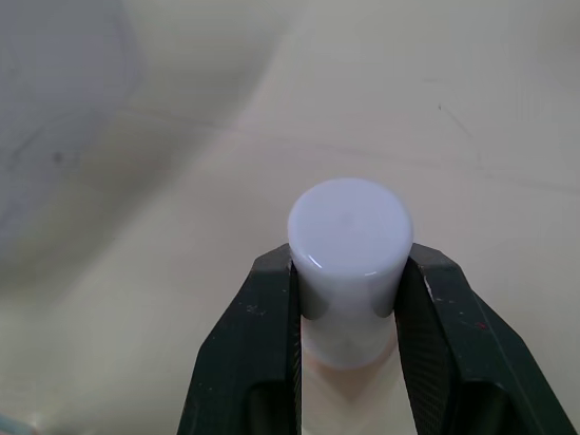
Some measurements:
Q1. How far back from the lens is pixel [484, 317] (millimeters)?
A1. 64 mm

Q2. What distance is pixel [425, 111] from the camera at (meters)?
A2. 0.273 m

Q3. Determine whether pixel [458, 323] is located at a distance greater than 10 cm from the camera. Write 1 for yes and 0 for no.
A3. 0

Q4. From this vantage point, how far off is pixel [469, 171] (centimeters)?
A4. 24.0 cm

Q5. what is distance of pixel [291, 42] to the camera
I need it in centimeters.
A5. 32.3 cm

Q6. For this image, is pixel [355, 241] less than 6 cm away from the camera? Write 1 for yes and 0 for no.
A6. 0

